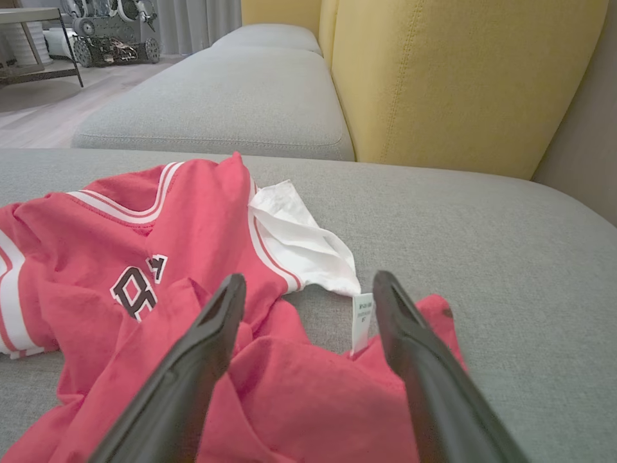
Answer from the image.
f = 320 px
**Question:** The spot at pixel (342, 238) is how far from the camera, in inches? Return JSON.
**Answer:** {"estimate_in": 11.0}

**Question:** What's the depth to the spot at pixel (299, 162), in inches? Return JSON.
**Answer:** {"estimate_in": 16.8}

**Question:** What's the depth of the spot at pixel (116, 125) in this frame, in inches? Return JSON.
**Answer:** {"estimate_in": 23.6}

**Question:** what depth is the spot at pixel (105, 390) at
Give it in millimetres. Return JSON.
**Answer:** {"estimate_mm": 127}

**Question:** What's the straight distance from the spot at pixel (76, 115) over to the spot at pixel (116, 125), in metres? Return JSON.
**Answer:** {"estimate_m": 1.461}

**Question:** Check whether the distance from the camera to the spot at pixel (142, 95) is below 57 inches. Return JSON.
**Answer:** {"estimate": true}

